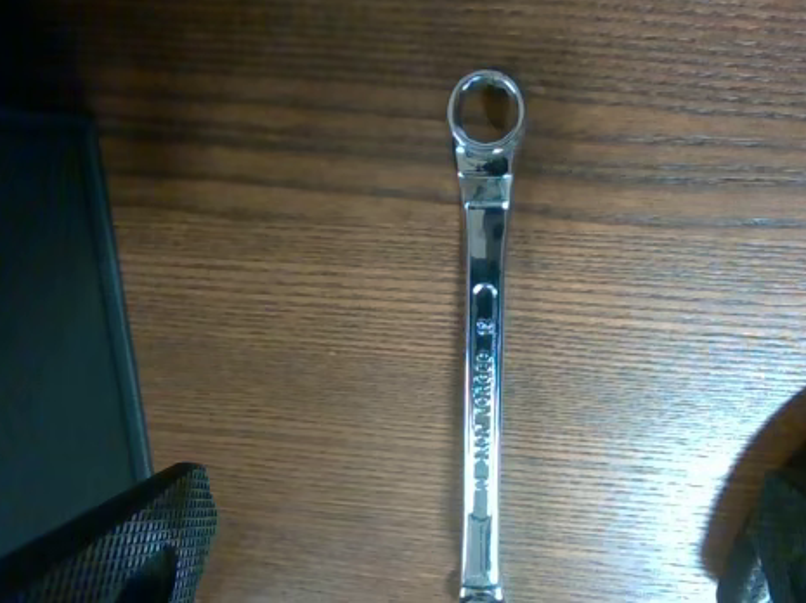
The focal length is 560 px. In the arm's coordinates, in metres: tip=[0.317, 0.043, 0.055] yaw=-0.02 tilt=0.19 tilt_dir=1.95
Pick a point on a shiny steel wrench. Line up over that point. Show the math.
Shiny steel wrench: at (484, 158)
Spot straight below the gripper: (499, 361)
Offset right in the image ≈ -0.004 m
Offset up in the image ≈ 0.054 m
Image right, in the arm's axes = (cos(yaw), sin(yaw)) = (cos(-0.02), sin(-0.02)) = (1.000, -0.020)
Image up, in the arm's axes = (-sin(yaw), cos(yaw)) = (0.020, 1.000)
Move = offset right · image right + offset up · image up = -0.004 · (1.000, -0.020) + 0.054 · (0.020, 1.000) = (-0.003, 0.054) m
New position = tip + move = (0.317, 0.043) + (-0.003, 0.054) = (0.314, 0.097) m
Distance to move = √((-0.003)² + 0.054²) = 0.054 m
Lined up before moving (within 0.02 m)? 0.054 ≥ 0.02, so no
